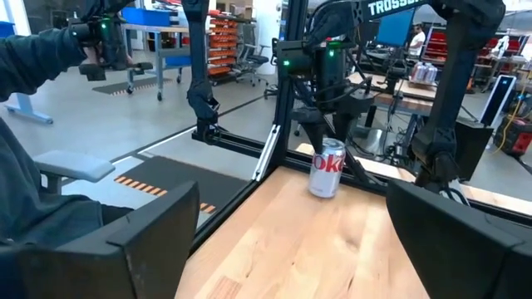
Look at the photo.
[request] How long would the Diet Coke can seen at (327, 162) be if I held it up to a ruler? A rough figure will do. Don't use digits.
[reply] thirteen centimetres
[request] Before I do anything, I need to know how wide the Diet Coke can seen at (327, 162) is. A rough figure will do. Don't use digits.
[reply] six centimetres
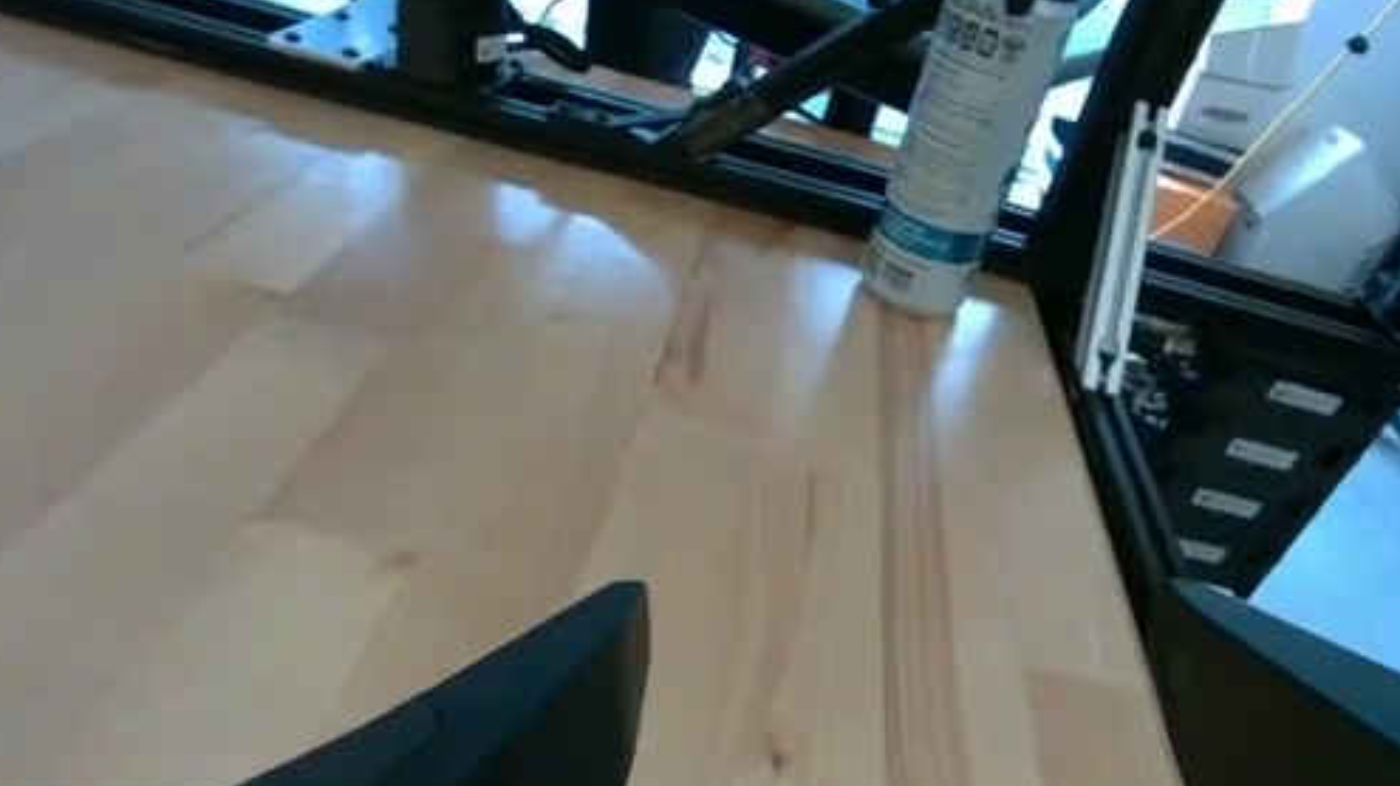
[request] How long would the can seen at (994, 52) be if I held it up to a ruler? A rough figure will do. Don't use digits.
[reply] fourteen centimetres
[request] Before I do anything, I need to know how wide the can seen at (994, 52) is. A rough figure will do. Don't use digits.
[reply] five centimetres
